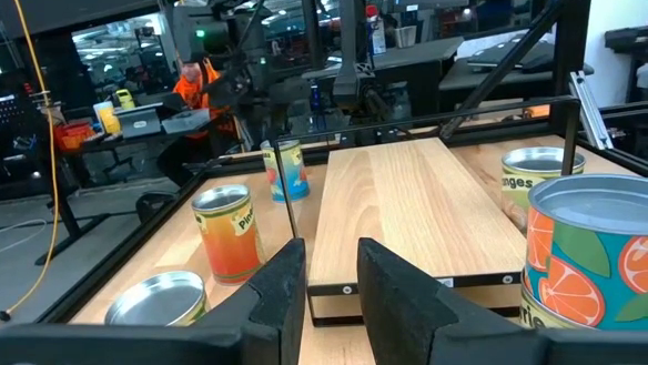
- Consider the can at column 222, row 206. Is the grey lid at column 597, row 202 to its right or its left in the image?
(1) left (2) right
- 2
- If someone dragged the can at column 222, row 206 to the grey lid at column 597, row 202, would that drag bring the object closer to the camera or farther from it?
(1) closer (2) farther
- 1
